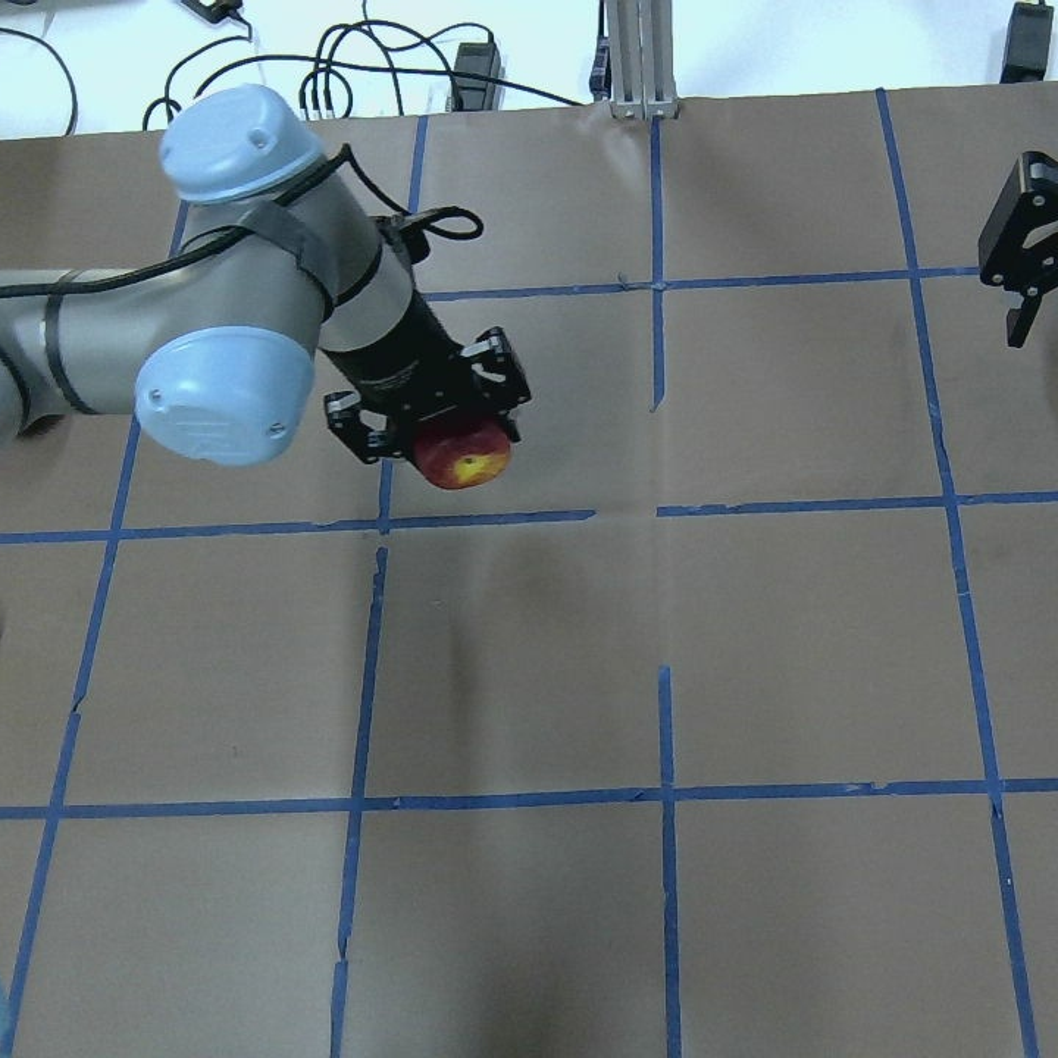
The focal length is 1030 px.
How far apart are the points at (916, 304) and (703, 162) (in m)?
0.268
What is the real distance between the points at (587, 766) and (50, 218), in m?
0.802
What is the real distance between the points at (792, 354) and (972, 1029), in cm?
56.5
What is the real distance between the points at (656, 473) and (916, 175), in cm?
41.9
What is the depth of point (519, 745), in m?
0.806
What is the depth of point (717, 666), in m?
0.828
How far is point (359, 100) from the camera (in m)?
1.195
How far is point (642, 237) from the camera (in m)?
1.005
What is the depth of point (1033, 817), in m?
0.765
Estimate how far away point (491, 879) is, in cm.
76.8
